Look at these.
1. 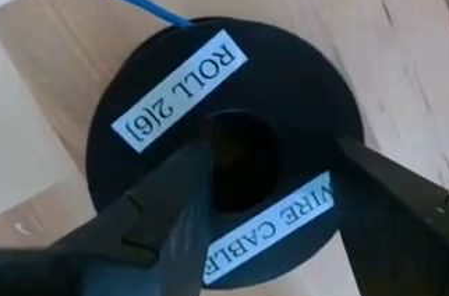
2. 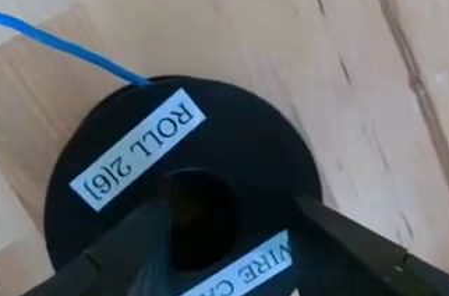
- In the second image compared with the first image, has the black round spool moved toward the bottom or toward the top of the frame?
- toward the bottom
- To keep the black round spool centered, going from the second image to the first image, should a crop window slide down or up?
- up
